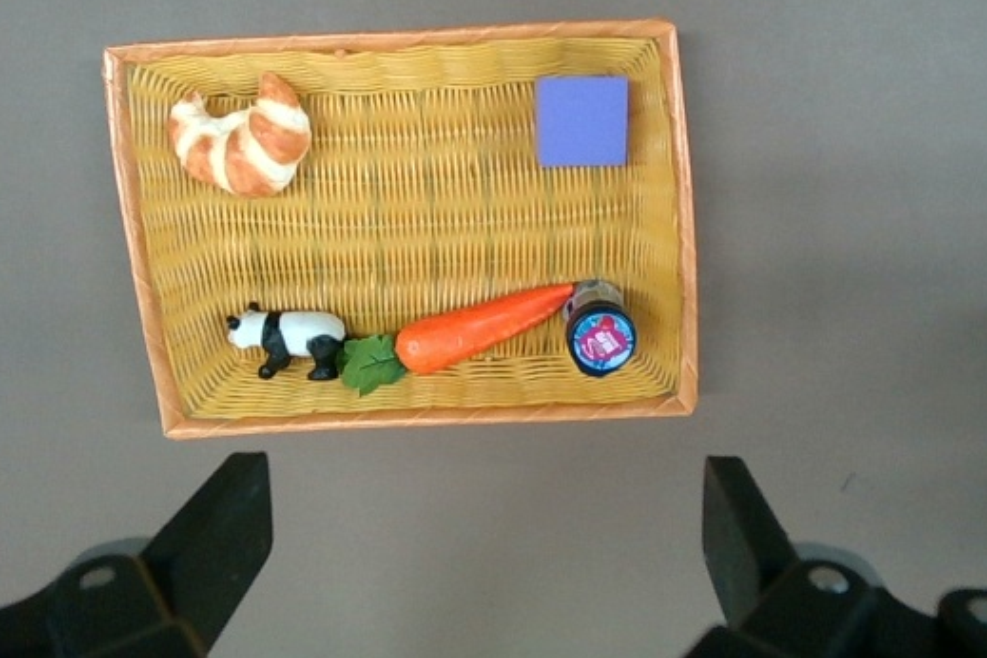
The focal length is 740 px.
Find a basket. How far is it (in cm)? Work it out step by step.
Position in the image: (419, 208)
Endpoints: (128, 243), (690, 215)
Span in pixels = sqrt((690 - 128)**2 + (243 - 215)**2) = 563 px
Physical span ~ 39.5 cm
Distance from the camera = focal length * physical span / span in pixels = 740 * 39.5 / 563 = 51.9 cm
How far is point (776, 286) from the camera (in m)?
0.593
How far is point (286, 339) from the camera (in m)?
0.557
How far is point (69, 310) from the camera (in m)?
0.588
